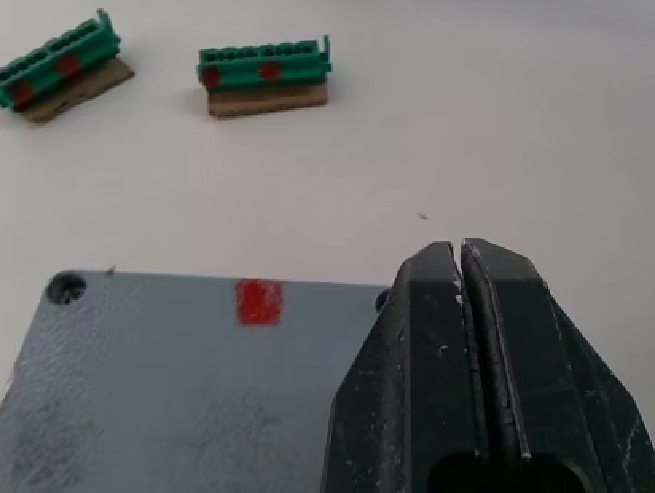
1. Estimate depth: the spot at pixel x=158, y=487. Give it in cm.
10.4 cm
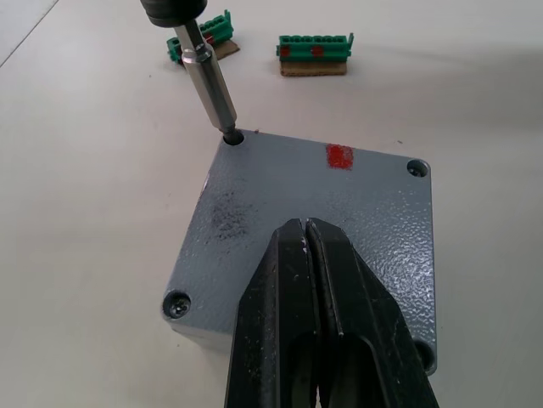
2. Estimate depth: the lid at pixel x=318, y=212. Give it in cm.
10.2 cm
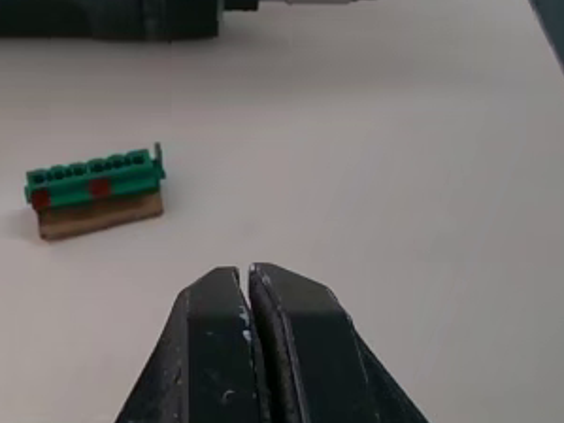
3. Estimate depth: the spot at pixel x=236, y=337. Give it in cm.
7.4 cm
